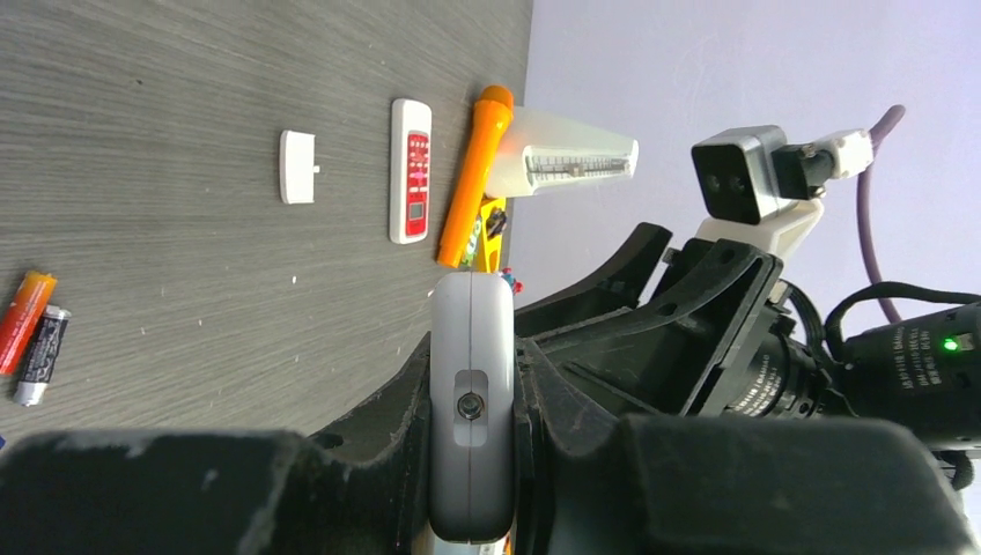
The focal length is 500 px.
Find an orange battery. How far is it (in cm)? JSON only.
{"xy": [29, 303], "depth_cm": 20.6}
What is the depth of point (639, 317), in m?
0.205
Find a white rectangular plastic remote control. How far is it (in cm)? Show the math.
Location: (410, 112)
Edge pixels: (408, 243), (412, 101)
Size in pixels = √((412 − 408)² + (243 − 101)²) = 142 px
True size ≈ 13.3 cm
Distance = focal length × true size ÷ size in pixels = 500 × 13.3 ÷ 142 = 46.8 cm
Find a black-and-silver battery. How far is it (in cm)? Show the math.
Location: (38, 367)
Edge pixels: (26, 405), (58, 306)
Size in pixels = √((58 − 26)² + (405 − 306)²) = 104 px
True size ≈ 4.4 cm
Distance = focal length × true size ÷ size in pixels = 500 × 4.4 ÷ 104 = 21.2 cm
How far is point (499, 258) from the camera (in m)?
0.754
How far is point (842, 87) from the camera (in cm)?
70.7
